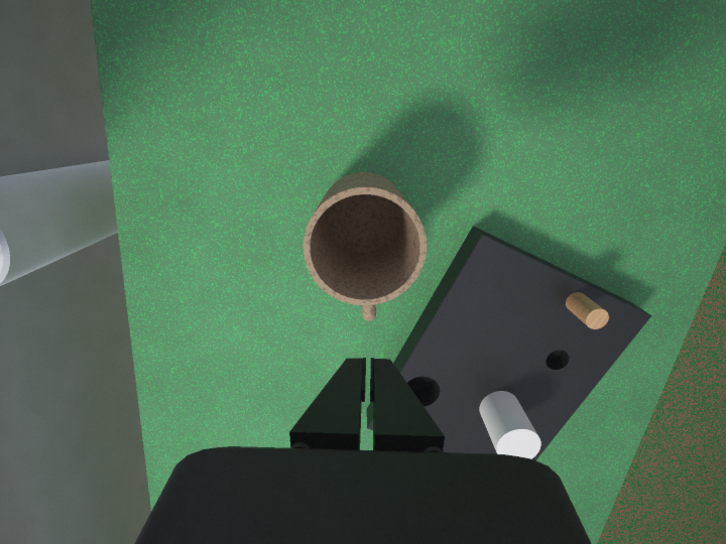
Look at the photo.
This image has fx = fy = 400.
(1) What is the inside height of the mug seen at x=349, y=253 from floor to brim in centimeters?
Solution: 9.4 cm
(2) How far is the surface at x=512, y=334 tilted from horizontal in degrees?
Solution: 0 deg
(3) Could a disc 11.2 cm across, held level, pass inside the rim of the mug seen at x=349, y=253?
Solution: No
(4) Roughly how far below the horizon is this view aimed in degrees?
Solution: 70 deg
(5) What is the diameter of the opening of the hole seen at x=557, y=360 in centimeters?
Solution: 2.1 cm
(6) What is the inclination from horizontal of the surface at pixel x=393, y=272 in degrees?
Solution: 89 deg
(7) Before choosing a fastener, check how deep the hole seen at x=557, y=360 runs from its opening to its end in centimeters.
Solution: 1.4 cm
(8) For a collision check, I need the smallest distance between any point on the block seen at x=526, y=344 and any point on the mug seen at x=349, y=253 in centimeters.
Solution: 5.2 cm
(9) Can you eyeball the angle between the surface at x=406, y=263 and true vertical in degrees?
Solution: 1 deg
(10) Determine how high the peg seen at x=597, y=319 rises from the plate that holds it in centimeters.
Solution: 3.2 cm
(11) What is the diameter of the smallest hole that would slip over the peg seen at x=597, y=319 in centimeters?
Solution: 1.7 cm
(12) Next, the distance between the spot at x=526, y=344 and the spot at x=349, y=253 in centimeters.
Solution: 17.4 cm
